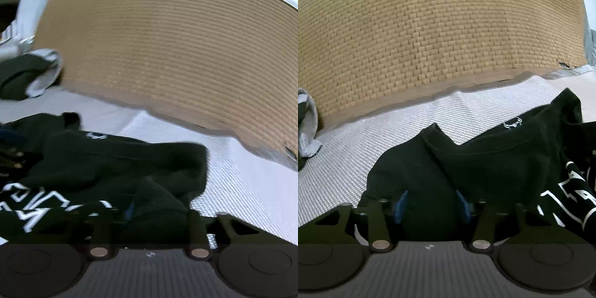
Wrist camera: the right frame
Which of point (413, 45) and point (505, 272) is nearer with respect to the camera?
point (505, 272)

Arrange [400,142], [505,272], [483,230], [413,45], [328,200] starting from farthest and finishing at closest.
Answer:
[413,45]
[400,142]
[328,200]
[483,230]
[505,272]

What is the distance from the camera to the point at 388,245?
55 millimetres

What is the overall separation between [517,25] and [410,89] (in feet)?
0.934

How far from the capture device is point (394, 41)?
0.882ft

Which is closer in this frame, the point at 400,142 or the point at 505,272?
the point at 505,272

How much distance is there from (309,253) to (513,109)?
249 millimetres

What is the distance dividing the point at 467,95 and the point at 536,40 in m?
0.246

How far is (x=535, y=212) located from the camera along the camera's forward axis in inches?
3.14

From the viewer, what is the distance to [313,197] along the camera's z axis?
155mm

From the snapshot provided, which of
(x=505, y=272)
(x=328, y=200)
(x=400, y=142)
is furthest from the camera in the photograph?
(x=400, y=142)

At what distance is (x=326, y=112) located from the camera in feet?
0.976

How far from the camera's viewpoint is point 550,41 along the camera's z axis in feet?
0.992

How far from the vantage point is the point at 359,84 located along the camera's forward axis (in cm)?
29.0

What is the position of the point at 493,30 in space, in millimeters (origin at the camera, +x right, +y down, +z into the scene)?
(104, -247, 286)

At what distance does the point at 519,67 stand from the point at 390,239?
15.08 inches

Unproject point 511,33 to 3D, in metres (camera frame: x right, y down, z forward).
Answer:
(0.146, -0.250, 0.292)

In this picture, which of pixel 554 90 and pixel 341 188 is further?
pixel 554 90

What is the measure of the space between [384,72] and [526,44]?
0.313 m

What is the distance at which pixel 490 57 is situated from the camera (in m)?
0.305

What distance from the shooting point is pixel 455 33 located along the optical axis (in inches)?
10.97

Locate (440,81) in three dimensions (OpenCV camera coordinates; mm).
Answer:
(-11, -131, 312)

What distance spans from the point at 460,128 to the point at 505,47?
0.238 meters
